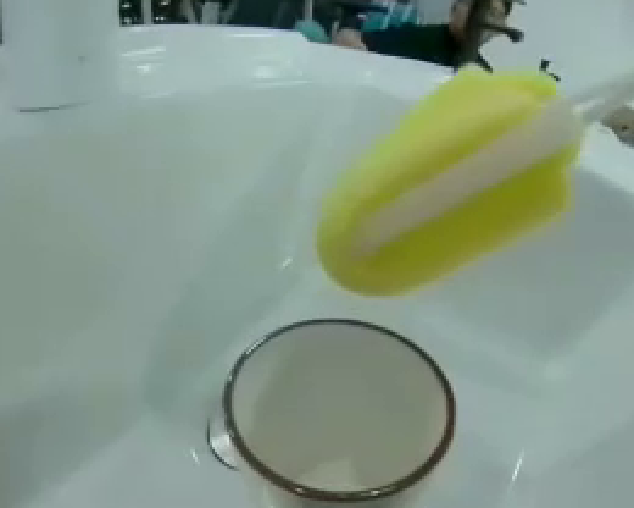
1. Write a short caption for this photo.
A yellow sponge brush hovers near a white mug in a white sink.
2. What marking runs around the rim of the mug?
A thin dark brown band
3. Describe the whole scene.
A white mug with a dark rim sits in a shiny white basin, seen from above. A yellow sponge brush with a white center is held over the basin, above and to the right of the mug. Some dark and teal items are visible beyond the far edge of the basin.
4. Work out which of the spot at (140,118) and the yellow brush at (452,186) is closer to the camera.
the yellow brush at (452,186)
